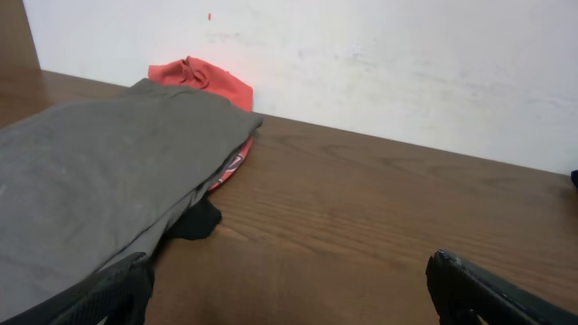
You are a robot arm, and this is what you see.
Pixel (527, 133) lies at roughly 0.596 m from the camera.
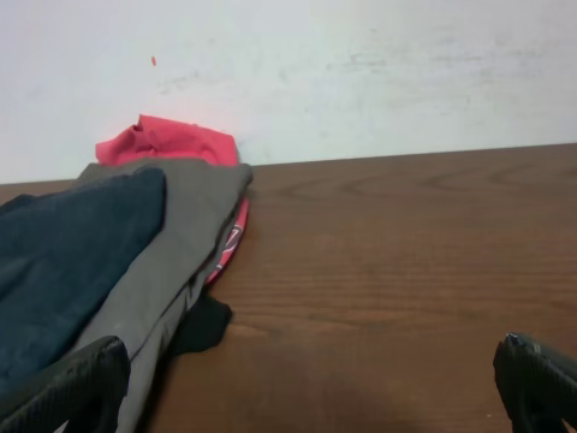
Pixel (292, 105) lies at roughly 0.576 m from the camera.
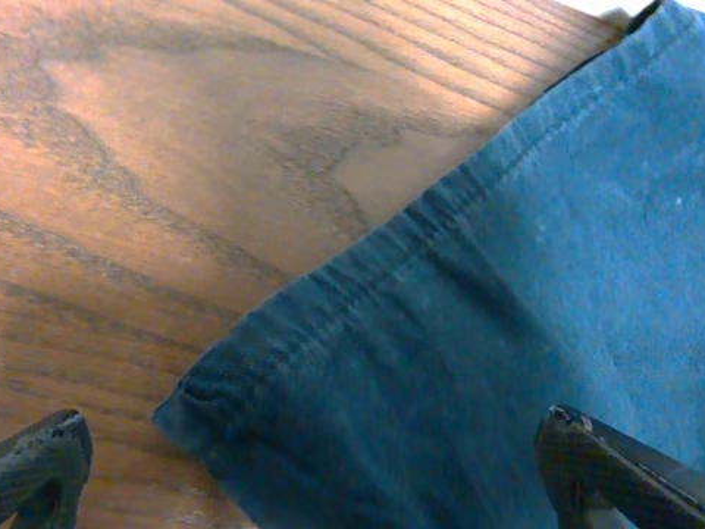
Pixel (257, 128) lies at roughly 0.139 m from the camera.
